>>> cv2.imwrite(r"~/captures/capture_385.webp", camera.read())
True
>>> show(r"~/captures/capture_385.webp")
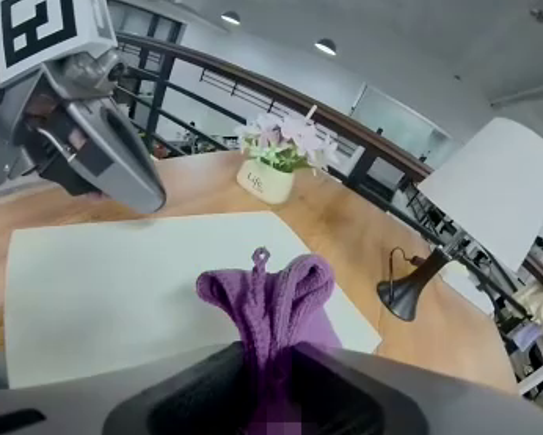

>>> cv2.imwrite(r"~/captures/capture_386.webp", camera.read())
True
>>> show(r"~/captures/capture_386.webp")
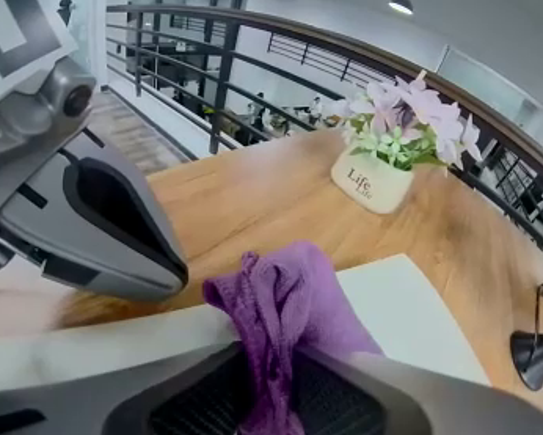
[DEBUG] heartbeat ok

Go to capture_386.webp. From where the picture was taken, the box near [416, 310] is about 0.167 m away.
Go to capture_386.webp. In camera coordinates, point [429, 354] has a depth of 0.141 m.
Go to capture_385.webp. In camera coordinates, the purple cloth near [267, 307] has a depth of 0.105 m.
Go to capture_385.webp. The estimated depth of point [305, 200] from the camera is 0.640 m.
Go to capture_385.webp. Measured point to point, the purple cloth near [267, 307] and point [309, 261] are 0.030 m apart.
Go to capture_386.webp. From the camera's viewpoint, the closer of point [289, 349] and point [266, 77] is point [289, 349].
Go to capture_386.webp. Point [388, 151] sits 0.271 m from the camera.
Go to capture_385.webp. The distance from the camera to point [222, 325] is 0.184 m.
